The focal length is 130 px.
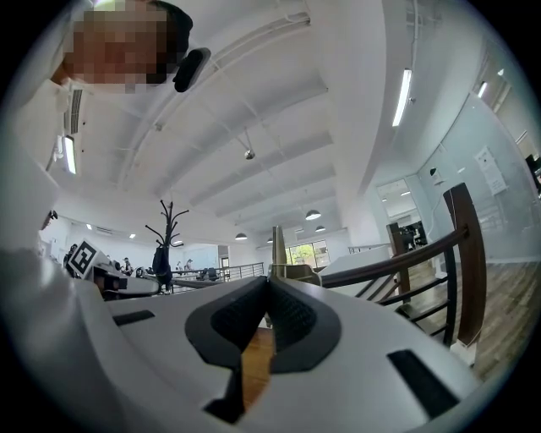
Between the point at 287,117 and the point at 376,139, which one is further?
the point at 287,117

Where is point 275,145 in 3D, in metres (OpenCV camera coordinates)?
(0.171, -1.775, 3.024)

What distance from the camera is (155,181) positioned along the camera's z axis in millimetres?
3152

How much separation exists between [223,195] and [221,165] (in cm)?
155.1

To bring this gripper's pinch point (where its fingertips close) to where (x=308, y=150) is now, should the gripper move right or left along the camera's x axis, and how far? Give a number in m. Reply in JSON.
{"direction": "right", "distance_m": 1.069}

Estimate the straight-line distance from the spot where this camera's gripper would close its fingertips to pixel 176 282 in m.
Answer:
1.682

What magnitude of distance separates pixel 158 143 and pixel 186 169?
99.7cm

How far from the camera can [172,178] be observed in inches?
128.38

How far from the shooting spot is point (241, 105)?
1944mm

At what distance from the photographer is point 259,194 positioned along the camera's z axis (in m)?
4.960

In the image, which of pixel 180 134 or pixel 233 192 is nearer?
pixel 180 134

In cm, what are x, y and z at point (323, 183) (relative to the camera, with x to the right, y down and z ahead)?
(202.3, -118.8, 452.0)

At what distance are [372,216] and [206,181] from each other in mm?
4853

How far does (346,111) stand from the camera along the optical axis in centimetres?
147.1

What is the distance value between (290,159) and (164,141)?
317.5 cm

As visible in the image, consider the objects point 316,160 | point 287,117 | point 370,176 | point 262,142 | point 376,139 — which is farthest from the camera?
point 316,160

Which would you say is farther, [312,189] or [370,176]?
[312,189]

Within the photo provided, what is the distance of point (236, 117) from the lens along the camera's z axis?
2.151 m

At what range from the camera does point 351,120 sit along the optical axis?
1.483 metres

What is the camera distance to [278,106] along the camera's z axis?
6.622 feet

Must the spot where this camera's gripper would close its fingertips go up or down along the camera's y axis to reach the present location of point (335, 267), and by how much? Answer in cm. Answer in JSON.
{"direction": "down", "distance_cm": 86.6}

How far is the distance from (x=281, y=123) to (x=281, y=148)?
2.422ft

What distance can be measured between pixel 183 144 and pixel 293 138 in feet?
8.624

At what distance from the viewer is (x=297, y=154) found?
128.65 inches

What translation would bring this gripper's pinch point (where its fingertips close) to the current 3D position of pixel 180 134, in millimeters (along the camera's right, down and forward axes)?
(-1903, -1775, 2066)

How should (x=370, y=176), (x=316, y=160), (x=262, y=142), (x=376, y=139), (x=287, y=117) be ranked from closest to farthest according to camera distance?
1. (x=376, y=139)
2. (x=370, y=176)
3. (x=287, y=117)
4. (x=262, y=142)
5. (x=316, y=160)

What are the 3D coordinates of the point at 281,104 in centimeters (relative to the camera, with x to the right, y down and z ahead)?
(22.5, -210.3, 199.6)
